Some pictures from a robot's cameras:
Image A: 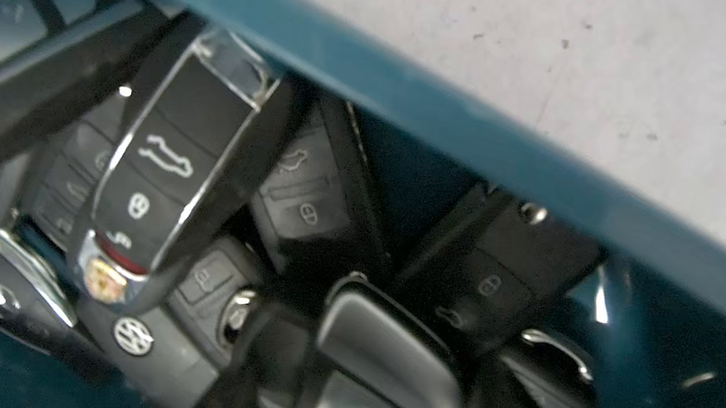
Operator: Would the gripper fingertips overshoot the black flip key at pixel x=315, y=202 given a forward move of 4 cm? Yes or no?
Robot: yes
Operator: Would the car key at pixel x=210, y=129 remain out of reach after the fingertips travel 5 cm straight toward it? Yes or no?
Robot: yes
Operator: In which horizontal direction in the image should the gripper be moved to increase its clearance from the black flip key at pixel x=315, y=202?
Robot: right
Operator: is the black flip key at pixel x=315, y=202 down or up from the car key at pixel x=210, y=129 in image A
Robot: down
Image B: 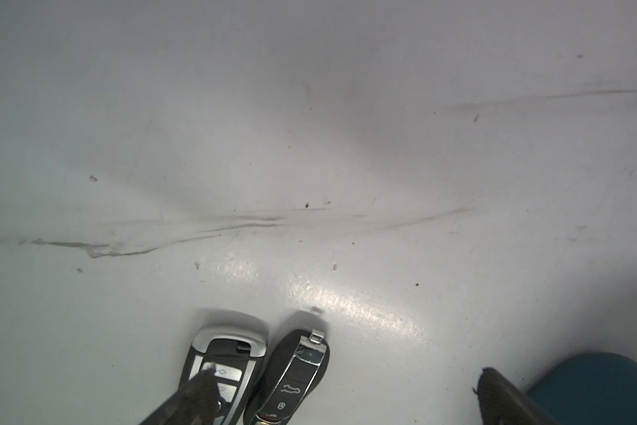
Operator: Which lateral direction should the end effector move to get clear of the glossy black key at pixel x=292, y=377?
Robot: right
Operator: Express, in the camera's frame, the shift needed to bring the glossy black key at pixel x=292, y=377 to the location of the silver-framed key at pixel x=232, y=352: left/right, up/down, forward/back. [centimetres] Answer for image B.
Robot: 3.3 cm left, 1.4 cm up, 0.3 cm back
